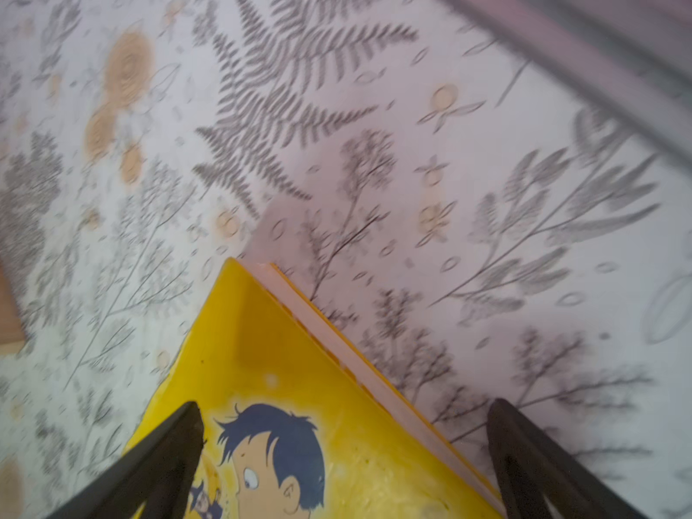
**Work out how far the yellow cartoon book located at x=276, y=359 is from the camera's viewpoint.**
roughly 10.9 cm

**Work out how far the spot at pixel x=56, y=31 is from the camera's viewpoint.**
roughly 21.0 cm

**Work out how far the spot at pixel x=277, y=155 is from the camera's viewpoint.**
roughly 13.5 cm

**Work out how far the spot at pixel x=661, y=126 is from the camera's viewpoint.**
roughly 8.7 cm

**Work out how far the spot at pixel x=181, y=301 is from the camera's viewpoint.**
roughly 15.4 cm

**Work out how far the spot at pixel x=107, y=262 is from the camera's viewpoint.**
roughly 17.8 cm

